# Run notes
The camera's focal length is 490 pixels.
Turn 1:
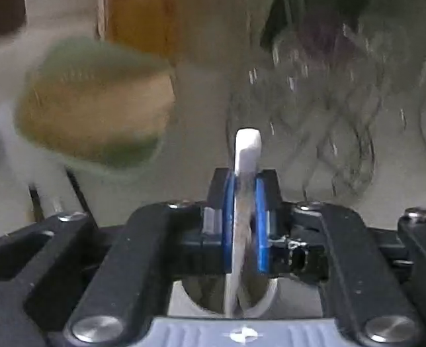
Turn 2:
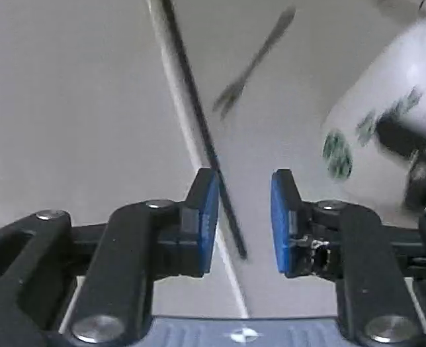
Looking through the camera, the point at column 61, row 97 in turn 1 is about 433 mm away.
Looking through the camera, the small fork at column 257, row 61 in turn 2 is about 343 mm away.
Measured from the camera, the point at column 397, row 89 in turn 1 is 508 mm away.
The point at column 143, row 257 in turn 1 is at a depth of 85 mm.
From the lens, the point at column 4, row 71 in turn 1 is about 506 mm away.
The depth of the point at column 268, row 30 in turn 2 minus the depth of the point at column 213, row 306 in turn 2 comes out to 84 mm.
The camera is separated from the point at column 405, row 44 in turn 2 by 245 mm.
